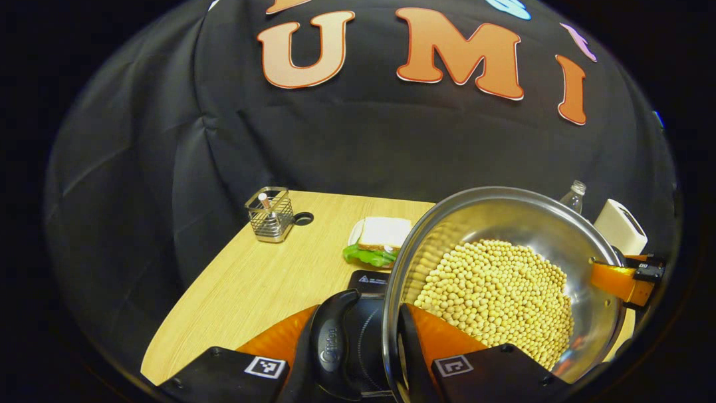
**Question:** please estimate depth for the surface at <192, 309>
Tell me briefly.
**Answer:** Close to 289 millimeters.

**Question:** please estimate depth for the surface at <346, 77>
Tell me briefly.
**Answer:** Close to 412 millimeters.

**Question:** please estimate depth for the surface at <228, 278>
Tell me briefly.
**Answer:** Close to 389 millimeters.

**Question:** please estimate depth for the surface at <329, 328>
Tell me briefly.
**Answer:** Close to 101 millimeters.

